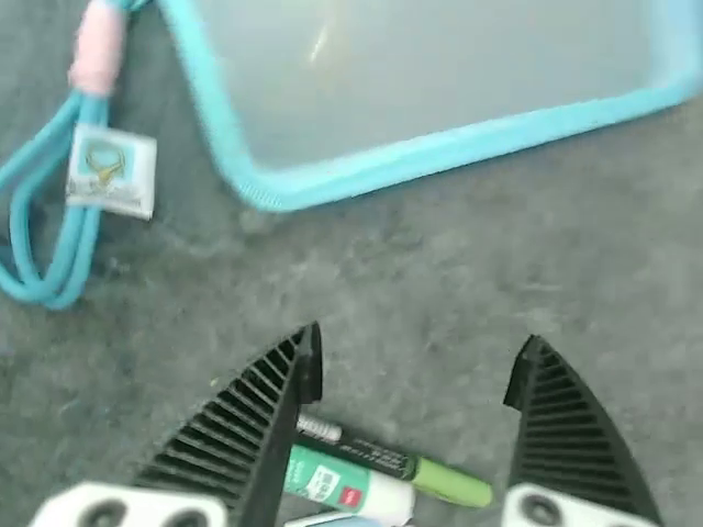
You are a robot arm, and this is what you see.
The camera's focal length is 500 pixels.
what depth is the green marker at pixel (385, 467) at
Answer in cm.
approximately 22.9 centimetres
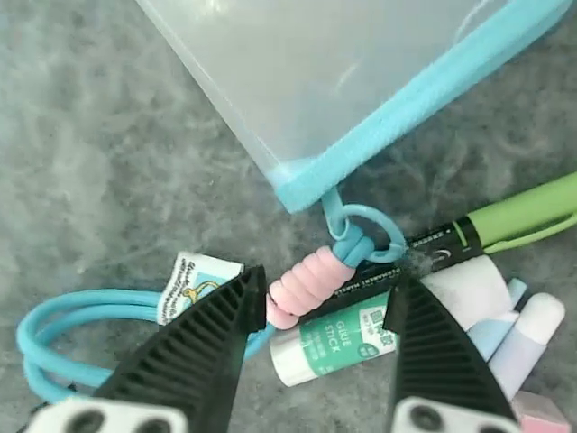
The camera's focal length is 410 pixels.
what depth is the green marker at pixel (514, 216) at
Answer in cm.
approximately 13.6 centimetres
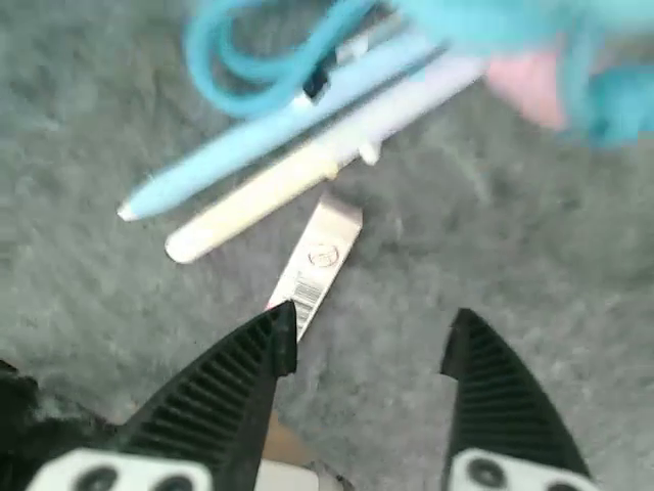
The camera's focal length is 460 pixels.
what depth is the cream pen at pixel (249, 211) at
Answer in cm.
approximately 15.7 centimetres
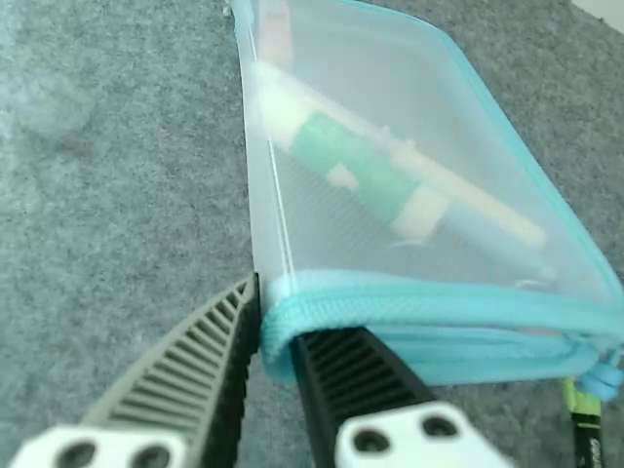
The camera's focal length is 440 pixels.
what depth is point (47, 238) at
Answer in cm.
approximately 17.4 centimetres
